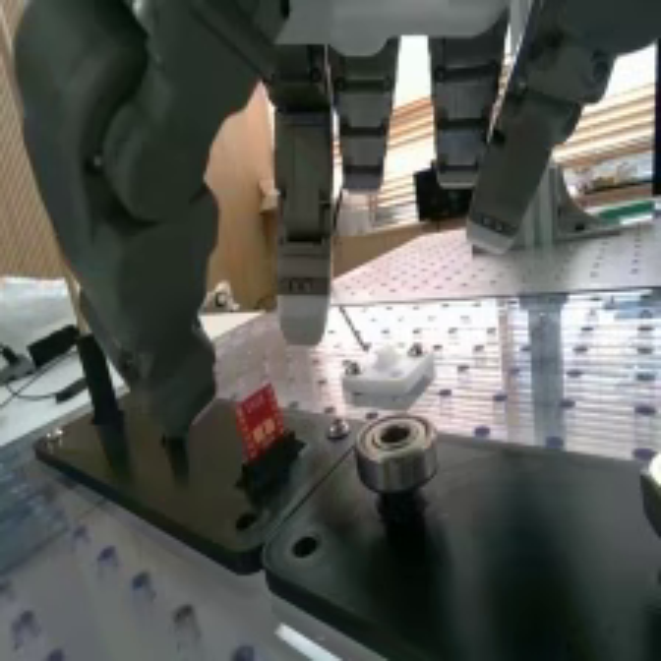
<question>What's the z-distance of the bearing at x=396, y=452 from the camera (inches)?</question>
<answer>4.4 inches</answer>
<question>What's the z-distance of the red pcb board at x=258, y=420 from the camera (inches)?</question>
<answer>6.1 inches</answer>
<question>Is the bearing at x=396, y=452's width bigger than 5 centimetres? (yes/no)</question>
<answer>no</answer>
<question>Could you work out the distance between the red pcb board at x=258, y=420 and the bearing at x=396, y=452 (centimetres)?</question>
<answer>6.3 centimetres</answer>
